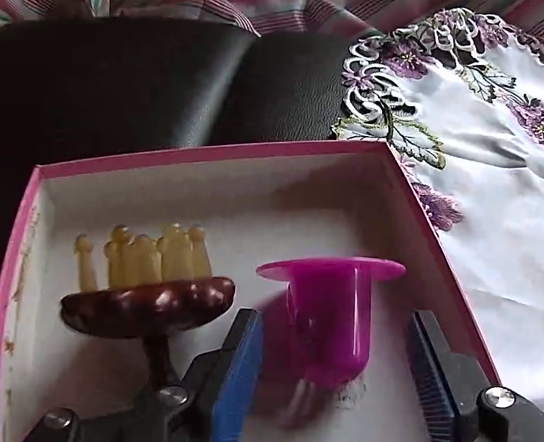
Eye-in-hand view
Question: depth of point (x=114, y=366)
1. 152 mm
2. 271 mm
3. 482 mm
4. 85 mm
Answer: 1.

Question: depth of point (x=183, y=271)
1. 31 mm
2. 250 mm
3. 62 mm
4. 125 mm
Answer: 4.

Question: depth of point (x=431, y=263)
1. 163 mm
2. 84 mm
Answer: 1.

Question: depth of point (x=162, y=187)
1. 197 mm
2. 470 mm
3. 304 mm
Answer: 1.

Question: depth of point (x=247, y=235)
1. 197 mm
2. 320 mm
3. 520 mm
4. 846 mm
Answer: 1.

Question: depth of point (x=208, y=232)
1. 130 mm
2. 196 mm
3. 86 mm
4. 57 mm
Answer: 2.

